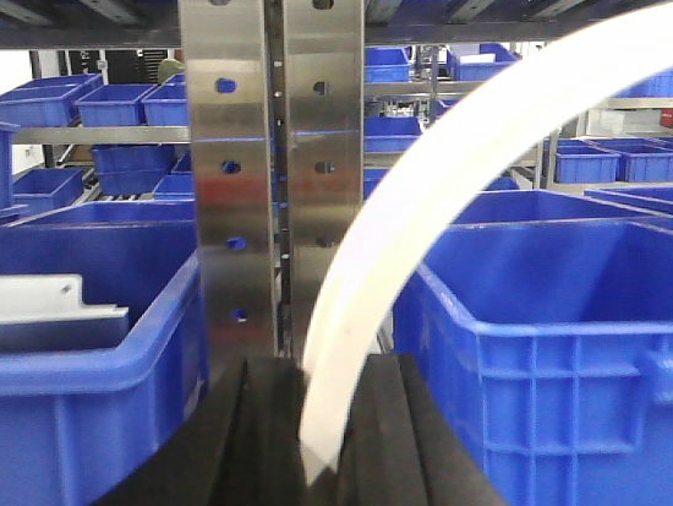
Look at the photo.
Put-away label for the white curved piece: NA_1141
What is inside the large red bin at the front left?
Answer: The bin is blue, not red; it holds a white object.
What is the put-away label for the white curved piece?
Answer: NA_1141
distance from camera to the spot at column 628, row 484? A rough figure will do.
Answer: 0.37m.
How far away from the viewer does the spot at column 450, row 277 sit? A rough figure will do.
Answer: 0.76m.
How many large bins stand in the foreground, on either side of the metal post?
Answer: Two bins
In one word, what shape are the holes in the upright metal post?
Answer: Round
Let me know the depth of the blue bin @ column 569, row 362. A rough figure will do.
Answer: 0.34m.
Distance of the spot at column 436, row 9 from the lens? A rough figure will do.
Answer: 0.90m.
